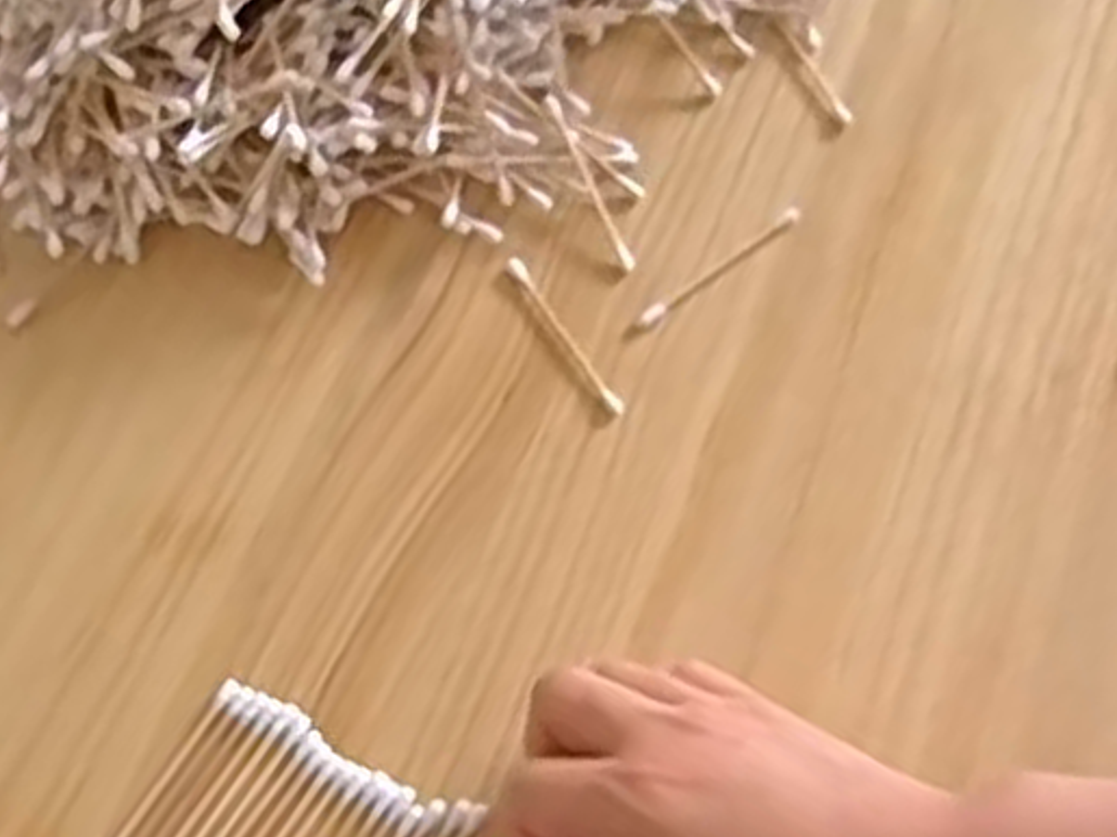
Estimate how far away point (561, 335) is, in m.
0.58
